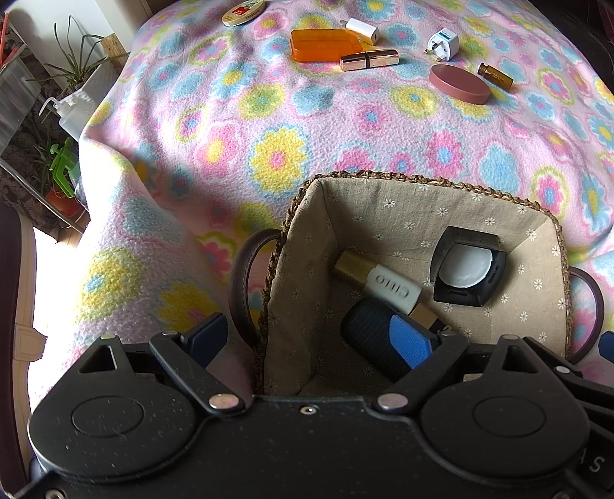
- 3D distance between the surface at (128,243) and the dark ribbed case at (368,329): 0.19 m
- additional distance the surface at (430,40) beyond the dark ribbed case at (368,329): 0.05 m
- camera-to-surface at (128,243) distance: 0.15 m
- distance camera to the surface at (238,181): 0.26 m
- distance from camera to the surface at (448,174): 0.23 m
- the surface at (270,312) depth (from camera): 0.18 m
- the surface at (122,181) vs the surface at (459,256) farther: The surface at (459,256)
